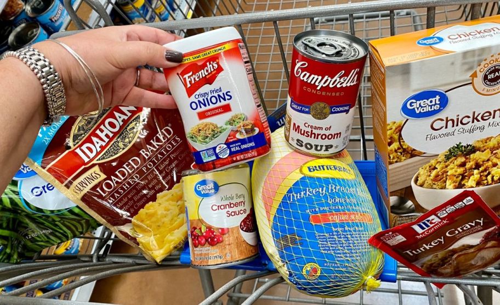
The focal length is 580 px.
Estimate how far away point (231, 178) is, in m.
0.55
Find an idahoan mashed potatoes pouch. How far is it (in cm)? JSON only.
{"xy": [121, 171], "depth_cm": 60.6}
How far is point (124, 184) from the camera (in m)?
0.61
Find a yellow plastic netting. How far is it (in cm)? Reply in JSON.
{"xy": [316, 220], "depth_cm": 51.1}
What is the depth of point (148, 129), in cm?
61.8
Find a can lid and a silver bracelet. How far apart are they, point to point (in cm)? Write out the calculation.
Can lid: pixel (330, 45), depth ≈ 49.0 cm
Silver bracelet: pixel (89, 76), depth ≈ 53.9 cm
Gap in the image plane ≈ 21.8 cm
Depth gap = 53.9 - 49.0 = 4.9 cm
Total distance = √(gap in the image plane² + depth gap²) = √(21.8² + 4.9²) = 22.3 cm
